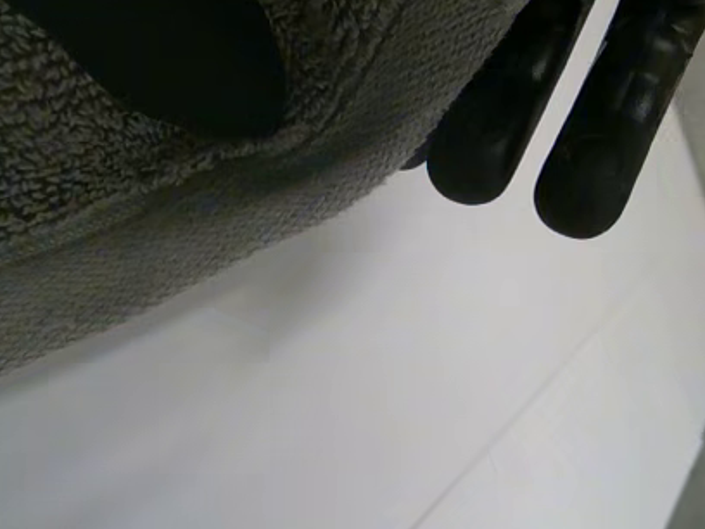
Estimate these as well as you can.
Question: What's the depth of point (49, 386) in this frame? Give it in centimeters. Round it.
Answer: Depth: 16 cm.

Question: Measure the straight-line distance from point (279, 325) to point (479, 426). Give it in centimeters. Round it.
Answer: approx 11 cm

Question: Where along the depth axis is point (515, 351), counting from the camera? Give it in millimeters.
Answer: About 303 mm from the camera.

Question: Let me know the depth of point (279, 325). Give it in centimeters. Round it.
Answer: About 21 cm.

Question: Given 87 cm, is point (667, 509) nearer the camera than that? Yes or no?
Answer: Yes

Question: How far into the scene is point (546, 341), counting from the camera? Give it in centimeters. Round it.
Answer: About 32 cm.

